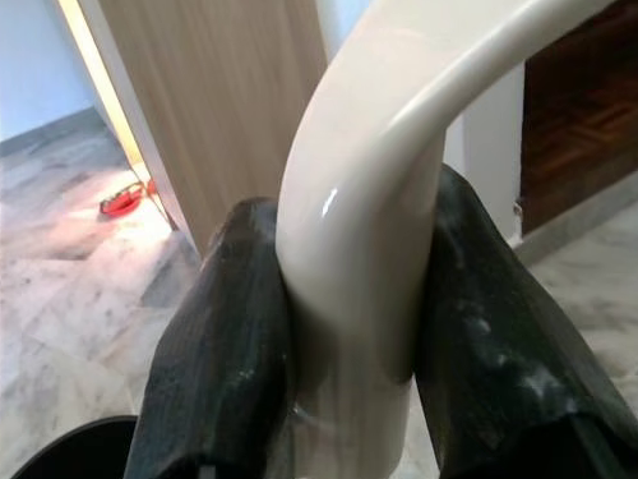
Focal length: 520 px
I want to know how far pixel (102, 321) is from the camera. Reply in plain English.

Maybe 1315 millimeters.

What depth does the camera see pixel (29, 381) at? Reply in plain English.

1189 millimeters.

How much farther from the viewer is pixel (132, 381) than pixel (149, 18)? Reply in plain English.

by 166 millimeters

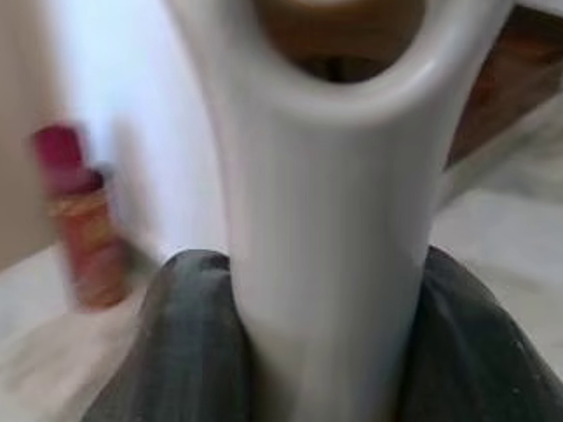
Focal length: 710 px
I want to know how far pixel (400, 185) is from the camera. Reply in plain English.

Maybe 67 millimeters.

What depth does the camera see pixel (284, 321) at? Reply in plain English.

75 millimeters.

